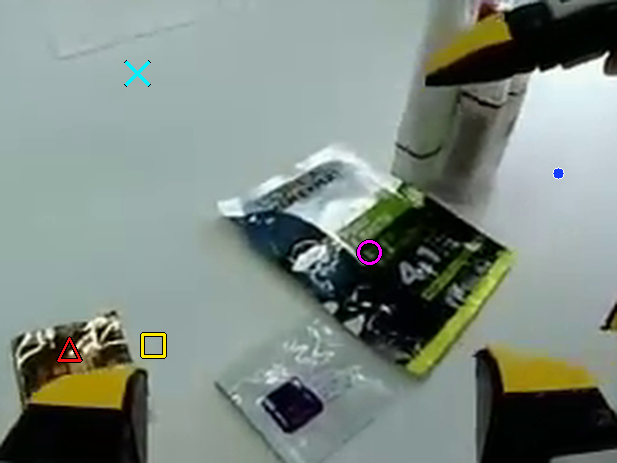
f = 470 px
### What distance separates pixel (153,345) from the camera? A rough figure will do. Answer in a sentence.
The range from the camera to pixel (153,345) is 23 centimeters.

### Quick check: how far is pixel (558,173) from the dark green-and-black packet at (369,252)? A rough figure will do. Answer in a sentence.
The direct distance between pixel (558,173) and the dark green-and-black packet at (369,252) works out to 21 centimeters.

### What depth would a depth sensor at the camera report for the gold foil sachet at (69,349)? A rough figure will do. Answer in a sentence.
Measured from the camera, the gold foil sachet at (69,349) is 22 centimeters away.

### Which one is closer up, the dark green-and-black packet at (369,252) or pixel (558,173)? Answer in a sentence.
When the dark green-and-black packet at (369,252) and pixel (558,173) are compared by distance to the camera, the closer is the dark green-and-black packet at (369,252).

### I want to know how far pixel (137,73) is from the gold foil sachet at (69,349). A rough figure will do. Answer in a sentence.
Taking depth into account, pixel (137,73) and the gold foil sachet at (69,349) are 29 centimeters apart.

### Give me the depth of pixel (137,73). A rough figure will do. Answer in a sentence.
From the viewpoint of this photo, pixel (137,73) is 41 centimeters away.

